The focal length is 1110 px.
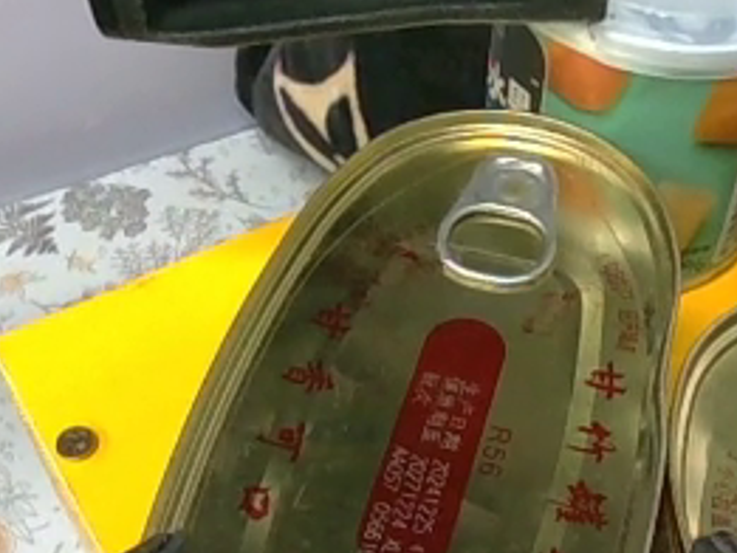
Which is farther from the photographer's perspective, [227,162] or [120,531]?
[227,162]

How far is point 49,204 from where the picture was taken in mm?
777

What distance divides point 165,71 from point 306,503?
703 mm

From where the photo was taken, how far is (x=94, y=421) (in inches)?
8.78

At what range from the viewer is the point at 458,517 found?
0.159 m

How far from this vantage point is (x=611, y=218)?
198 millimetres

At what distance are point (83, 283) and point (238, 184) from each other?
0.425ft

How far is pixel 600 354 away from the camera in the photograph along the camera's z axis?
178 millimetres

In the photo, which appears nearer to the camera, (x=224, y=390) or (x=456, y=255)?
(x=224, y=390)

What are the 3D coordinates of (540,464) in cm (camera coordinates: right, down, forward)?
(2.6, 2.8, 16.5)

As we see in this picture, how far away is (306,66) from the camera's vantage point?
0.684 metres

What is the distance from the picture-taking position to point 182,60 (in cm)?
82.6

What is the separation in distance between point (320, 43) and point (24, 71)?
0.231m

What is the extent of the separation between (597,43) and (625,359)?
0.058 metres

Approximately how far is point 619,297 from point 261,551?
7.5 centimetres

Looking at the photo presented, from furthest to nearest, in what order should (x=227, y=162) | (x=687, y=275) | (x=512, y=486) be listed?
1. (x=227, y=162)
2. (x=687, y=275)
3. (x=512, y=486)

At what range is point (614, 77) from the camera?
0.655 ft

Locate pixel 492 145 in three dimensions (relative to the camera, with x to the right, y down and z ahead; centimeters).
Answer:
(2.3, -2.4, 20.8)

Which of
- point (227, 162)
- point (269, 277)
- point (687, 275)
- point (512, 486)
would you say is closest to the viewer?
point (512, 486)

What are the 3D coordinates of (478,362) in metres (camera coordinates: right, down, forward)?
(0.018, 0.014, 0.179)

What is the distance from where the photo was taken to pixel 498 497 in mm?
161

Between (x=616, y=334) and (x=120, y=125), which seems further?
(x=120, y=125)

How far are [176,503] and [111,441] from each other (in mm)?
66
